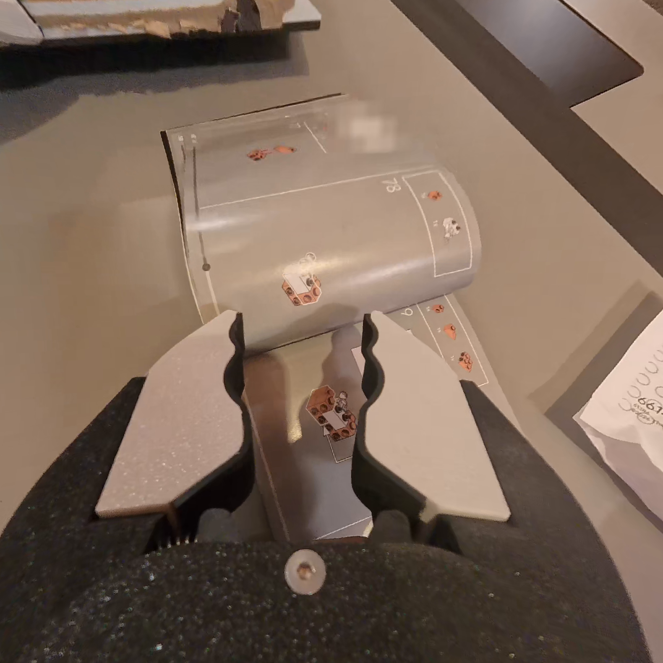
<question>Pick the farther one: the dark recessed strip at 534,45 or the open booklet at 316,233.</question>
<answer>dark recessed strip</answer>
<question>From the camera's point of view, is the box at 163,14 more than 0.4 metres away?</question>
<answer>nope</answer>
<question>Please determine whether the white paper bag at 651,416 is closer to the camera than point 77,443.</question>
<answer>nope</answer>
